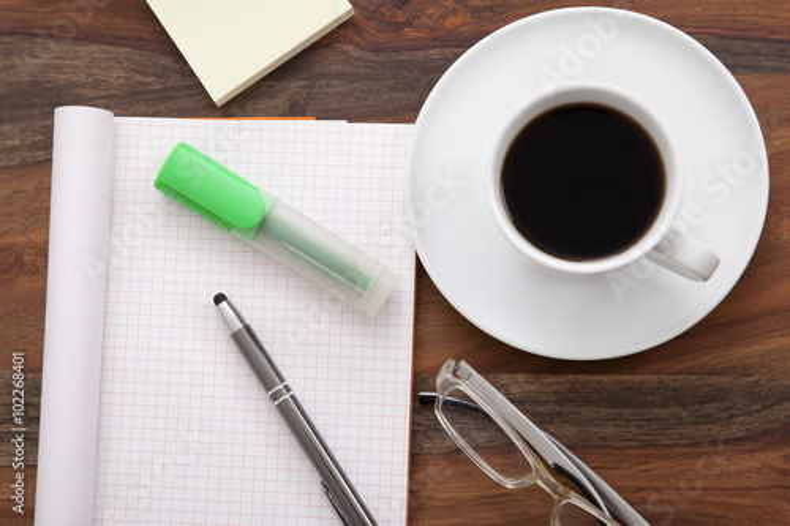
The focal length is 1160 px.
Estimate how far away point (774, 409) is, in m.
0.497
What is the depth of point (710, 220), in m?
0.469
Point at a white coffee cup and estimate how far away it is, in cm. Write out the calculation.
Location: (661, 226)
Edge pixels: (511, 116), (711, 274)
Size in the image = √((711 - 511)² + (274 - 116)²) = 255 px
Real size ≈ 9.7 cm
Depth = focal length × real size / size in the image = 1160 × 9.7 / 255 = 44.1 cm
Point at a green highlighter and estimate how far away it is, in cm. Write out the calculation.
Location: (274, 228)
Edge pixels: (166, 161), (387, 294)
Size in the image = √((387 - 166)² + (294 - 161)²) = 258 px
Real size ≈ 11.1 cm
Depth = focal length × real size / size in the image = 1160 × 11.1 / 258 = 49.9 cm
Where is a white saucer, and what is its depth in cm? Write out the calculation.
Location: (634, 286)
Edge pixels: (435, 280), (735, 84)
Size in the image = √((735 - 435)² + (280 - 84)²) = 358 px
Real size ≈ 14.6 cm
Depth = focal length × real size / size in the image = 1160 × 14.6 / 358 = 47.3 cm
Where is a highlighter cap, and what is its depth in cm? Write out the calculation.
Location: (210, 188)
Edge pixels: (165, 161), (263, 218)
Size in the image = √((263 - 165)² + (218 - 161)²) = 113 px
Real size ≈ 4.9 cm
Depth = focal length × real size / size in the image = 1160 × 4.9 / 113 = 50.3 cm
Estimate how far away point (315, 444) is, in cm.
49.7
